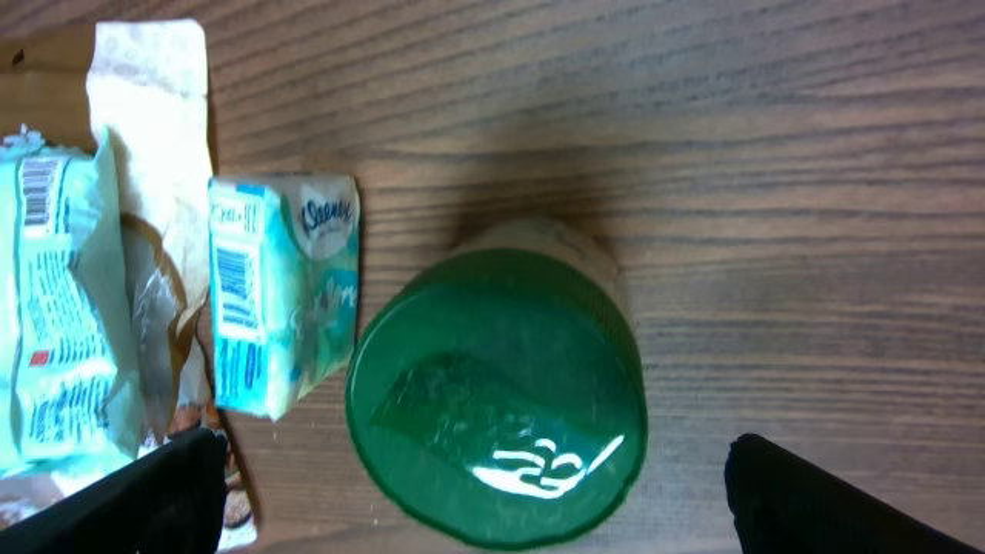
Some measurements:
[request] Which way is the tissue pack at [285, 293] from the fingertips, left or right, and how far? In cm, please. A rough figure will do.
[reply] 6 centimeters to the left
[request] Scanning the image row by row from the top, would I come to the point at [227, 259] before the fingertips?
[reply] Yes
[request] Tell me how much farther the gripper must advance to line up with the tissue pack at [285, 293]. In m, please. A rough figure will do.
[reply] Roughly 0.06 meters
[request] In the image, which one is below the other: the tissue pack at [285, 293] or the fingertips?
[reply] The fingertips
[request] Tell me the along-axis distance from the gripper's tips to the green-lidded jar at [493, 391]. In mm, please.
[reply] Roughly 12 millimeters
